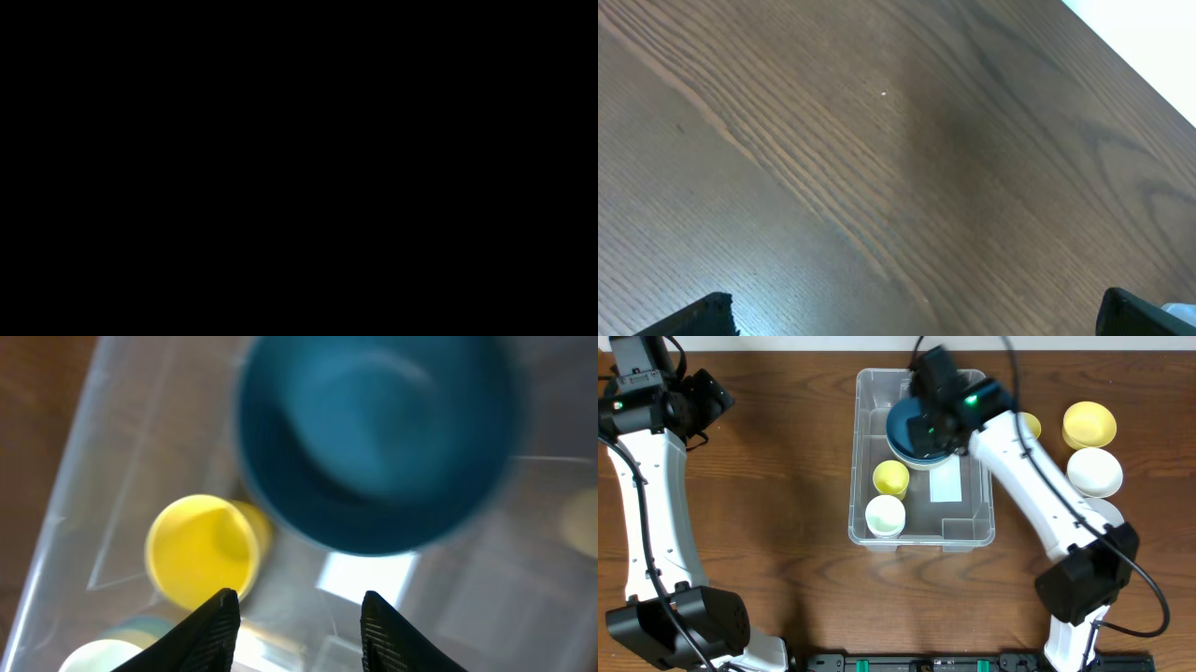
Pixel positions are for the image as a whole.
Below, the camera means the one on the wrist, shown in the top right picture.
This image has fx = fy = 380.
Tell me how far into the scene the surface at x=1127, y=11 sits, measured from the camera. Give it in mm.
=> 381 millimeters
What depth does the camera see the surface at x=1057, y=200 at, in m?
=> 0.391 meters
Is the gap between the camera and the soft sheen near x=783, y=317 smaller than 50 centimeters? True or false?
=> True
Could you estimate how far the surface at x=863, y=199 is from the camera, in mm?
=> 358 millimeters
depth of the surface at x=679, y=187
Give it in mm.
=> 333 millimeters
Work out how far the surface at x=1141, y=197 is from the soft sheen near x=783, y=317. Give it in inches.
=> 15.3 inches
